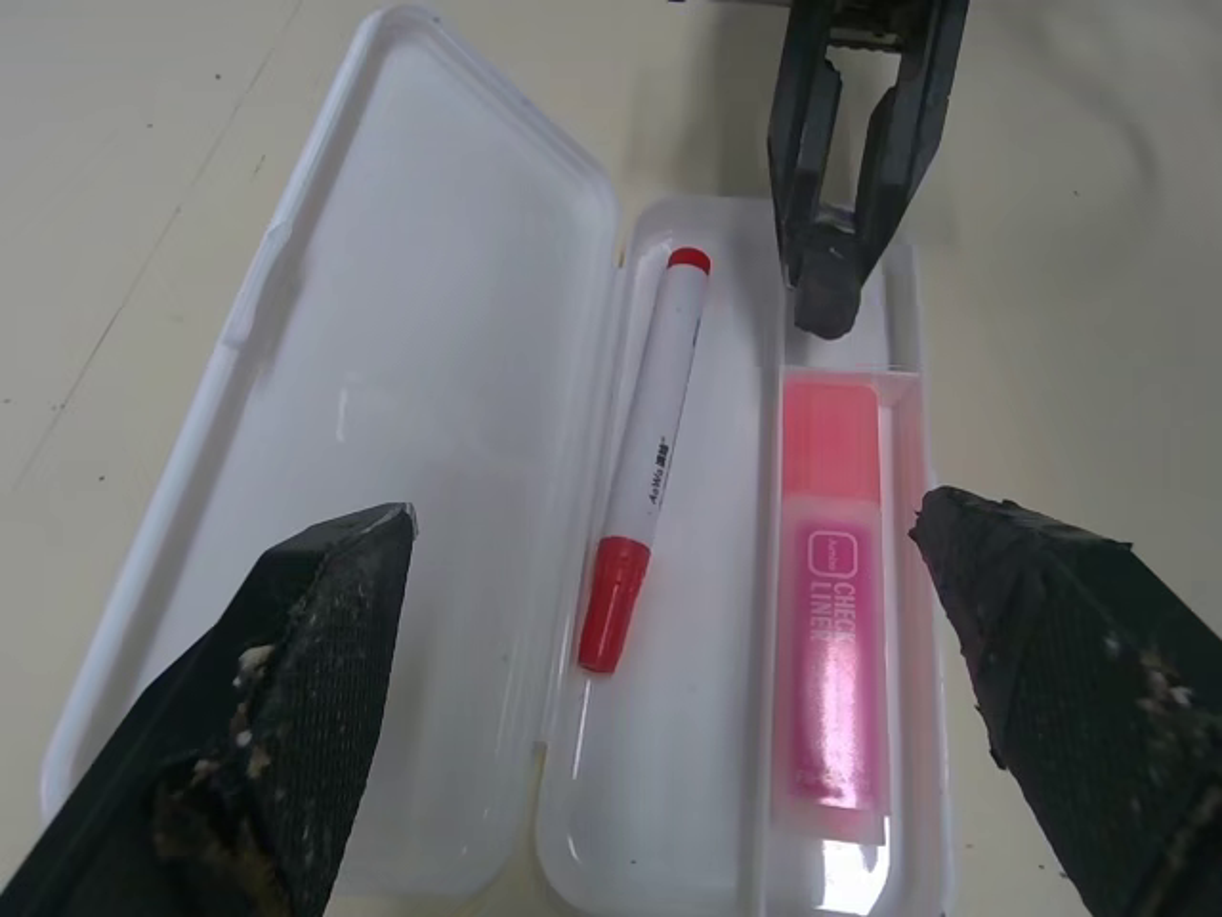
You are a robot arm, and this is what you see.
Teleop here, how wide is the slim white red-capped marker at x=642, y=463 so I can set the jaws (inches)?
0.6 inches
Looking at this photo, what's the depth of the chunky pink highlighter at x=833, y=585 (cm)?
18.4 centimeters
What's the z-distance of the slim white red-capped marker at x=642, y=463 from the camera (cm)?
20.7 centimeters
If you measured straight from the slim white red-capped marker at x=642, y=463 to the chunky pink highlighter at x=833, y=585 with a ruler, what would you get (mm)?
59 millimeters
